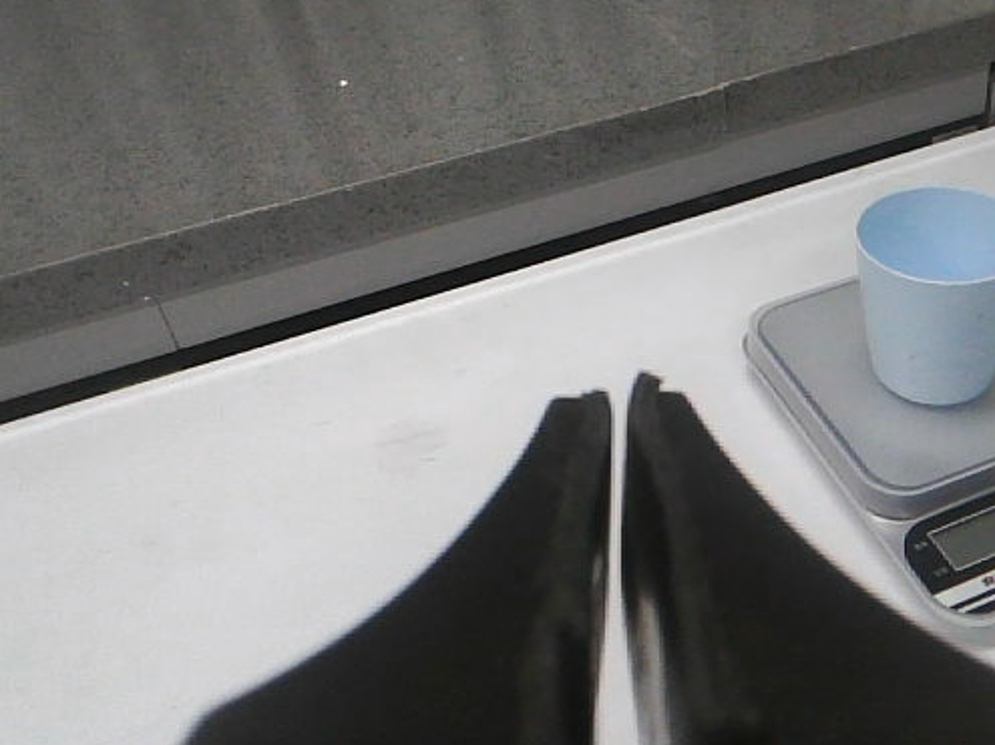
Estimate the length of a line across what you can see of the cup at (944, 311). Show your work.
Actual size ~ 10.1 cm
Opposite edges: (944, 187), (944, 404)
Size in pixels = 404 - 187 = 217 px
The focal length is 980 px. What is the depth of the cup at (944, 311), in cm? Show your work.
Depth = focal length * actual size / size in pixels = 980 * 10.1 / 217 = 45.6 cm
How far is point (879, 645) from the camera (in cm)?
6.5
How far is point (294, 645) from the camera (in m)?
0.440
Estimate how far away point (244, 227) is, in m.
0.581
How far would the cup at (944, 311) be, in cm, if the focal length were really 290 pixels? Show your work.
Depth = focal length * actual size / size in pixels = 290 * 10.1 / 217 = 13.5 cm
